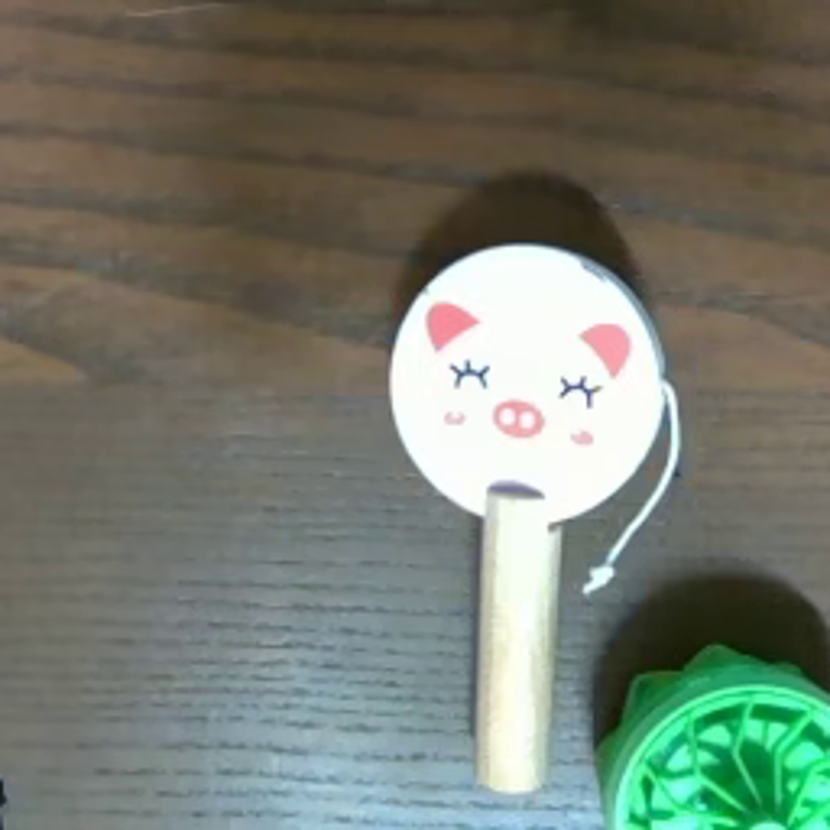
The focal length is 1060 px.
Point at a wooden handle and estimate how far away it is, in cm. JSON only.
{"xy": [523, 539], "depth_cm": 19.1}
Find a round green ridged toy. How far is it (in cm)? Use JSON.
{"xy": [737, 766], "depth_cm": 19.0}
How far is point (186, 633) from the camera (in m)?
0.212
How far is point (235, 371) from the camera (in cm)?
20.5
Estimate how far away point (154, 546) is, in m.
0.209
